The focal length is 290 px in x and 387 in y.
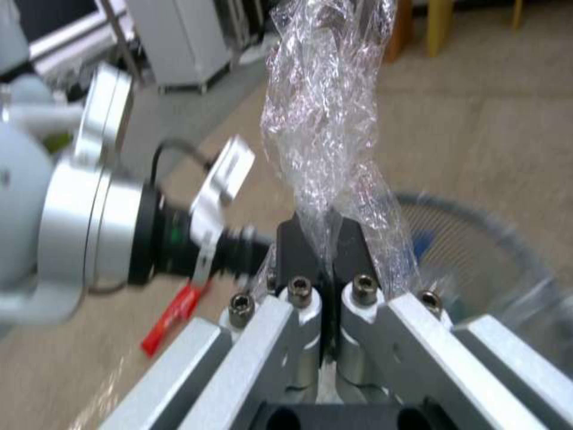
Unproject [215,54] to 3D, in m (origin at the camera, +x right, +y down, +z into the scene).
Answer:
(-0.499, -0.840, 2.007)

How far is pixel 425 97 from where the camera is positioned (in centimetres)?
118.0

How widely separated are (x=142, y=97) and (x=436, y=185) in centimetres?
236.6

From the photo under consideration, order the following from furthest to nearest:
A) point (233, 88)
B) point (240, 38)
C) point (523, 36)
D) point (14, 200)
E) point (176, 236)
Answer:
point (240, 38) > point (233, 88) > point (523, 36) > point (176, 236) > point (14, 200)

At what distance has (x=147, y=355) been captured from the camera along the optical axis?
776 millimetres

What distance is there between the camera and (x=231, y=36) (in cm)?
218.9

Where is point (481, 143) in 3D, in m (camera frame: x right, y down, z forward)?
(0.617, -0.175, 0.921)

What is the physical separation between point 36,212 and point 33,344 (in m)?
1.020

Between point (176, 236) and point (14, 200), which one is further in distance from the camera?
point (176, 236)

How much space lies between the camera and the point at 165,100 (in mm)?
2181

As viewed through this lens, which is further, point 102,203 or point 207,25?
point 207,25

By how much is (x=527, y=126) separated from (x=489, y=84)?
0.259 m

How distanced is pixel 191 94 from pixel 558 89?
1.966 m

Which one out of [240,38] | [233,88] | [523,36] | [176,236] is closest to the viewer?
[176,236]

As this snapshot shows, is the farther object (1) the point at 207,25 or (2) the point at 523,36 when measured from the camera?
(1) the point at 207,25

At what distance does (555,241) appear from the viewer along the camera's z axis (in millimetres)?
655

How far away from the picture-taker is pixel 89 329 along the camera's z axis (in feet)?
2.977

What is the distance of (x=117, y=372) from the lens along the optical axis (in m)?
0.775

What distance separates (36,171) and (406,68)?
4.823 ft

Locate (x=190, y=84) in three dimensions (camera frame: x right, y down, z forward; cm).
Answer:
(-68.2, -69.4, 203.6)

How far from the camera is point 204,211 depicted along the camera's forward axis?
27.6cm

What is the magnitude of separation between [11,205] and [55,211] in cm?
2.4

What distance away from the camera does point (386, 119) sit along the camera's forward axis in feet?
3.812
